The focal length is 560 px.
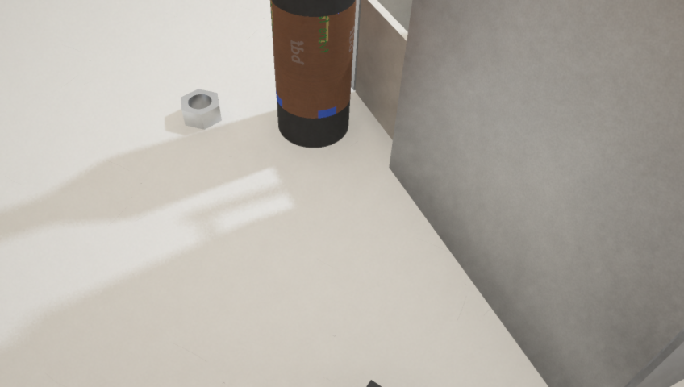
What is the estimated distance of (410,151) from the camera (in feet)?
1.659

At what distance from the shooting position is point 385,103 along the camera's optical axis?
0.562m

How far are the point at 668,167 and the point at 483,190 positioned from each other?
0.160 m

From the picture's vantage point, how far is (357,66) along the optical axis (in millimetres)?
598

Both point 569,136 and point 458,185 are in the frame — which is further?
point 458,185

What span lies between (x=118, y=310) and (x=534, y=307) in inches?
12.56

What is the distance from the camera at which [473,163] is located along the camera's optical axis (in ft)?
1.364

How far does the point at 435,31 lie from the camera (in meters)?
0.410

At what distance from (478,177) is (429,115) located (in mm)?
72

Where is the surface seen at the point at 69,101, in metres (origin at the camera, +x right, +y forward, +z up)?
(-0.298, 0.612, 0.101)

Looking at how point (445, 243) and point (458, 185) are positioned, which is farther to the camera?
point (445, 243)

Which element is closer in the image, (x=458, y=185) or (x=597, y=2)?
(x=597, y=2)

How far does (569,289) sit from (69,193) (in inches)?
17.25

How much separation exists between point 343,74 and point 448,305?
0.758ft

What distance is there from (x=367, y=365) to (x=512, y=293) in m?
0.122

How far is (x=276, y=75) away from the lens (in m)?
0.537

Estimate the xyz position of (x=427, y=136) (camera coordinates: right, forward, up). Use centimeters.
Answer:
(7.2, 46.9, 4.8)

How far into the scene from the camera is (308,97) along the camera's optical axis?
52.8 centimetres

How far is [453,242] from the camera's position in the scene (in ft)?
1.584

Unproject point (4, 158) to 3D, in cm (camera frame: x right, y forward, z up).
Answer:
(-33.3, 55.1, 3.5)

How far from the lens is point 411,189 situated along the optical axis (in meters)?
0.528

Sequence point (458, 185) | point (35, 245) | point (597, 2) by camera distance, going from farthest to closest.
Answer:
point (35, 245), point (458, 185), point (597, 2)

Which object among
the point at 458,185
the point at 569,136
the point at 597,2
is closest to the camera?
the point at 597,2
